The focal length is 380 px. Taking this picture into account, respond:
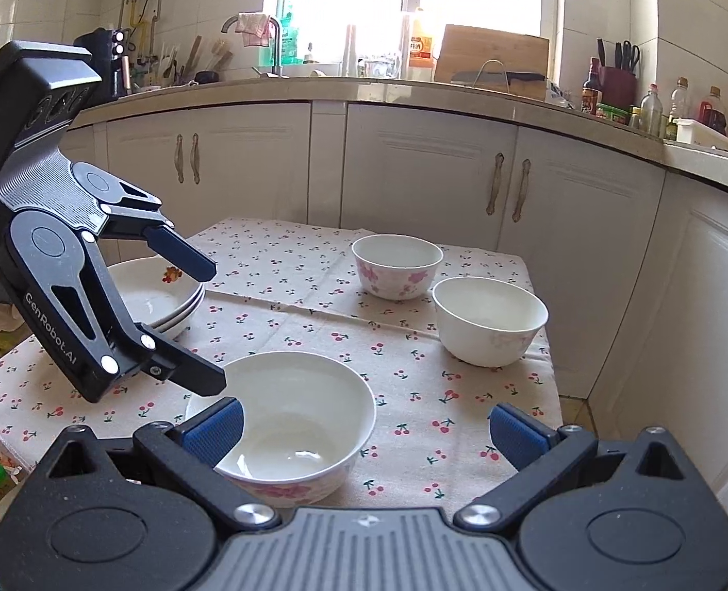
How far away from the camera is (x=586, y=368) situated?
36.16 inches

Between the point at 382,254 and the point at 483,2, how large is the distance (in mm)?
1230

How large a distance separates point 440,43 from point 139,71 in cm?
128.2

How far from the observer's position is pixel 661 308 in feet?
2.13

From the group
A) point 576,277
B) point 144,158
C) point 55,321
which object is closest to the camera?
point 55,321

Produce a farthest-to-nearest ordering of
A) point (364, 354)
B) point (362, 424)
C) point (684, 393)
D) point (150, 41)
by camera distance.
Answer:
point (150, 41), point (684, 393), point (364, 354), point (362, 424)

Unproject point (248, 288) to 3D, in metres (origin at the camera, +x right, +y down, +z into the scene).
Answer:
(-0.144, -0.009, 0.464)

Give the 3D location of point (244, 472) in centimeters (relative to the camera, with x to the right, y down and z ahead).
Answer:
(-7.8, 11.4, 22.1)

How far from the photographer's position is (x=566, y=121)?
645mm

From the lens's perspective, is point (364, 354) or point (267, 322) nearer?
point (364, 354)

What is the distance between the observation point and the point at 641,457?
6.1 cm

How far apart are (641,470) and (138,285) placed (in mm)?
487

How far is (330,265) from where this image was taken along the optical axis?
535 millimetres

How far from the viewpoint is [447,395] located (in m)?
0.30

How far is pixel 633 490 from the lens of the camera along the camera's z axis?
0.05 metres

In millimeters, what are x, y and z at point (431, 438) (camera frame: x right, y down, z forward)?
(49, 102, 260)

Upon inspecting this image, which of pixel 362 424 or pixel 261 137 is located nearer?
pixel 362 424

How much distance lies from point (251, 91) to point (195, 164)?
0.28 metres

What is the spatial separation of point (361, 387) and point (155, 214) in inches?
6.89

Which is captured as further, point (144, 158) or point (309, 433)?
point (144, 158)

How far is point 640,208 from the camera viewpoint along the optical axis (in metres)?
0.71

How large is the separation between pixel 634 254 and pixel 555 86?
0.61 metres

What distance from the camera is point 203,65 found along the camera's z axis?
4.173 ft
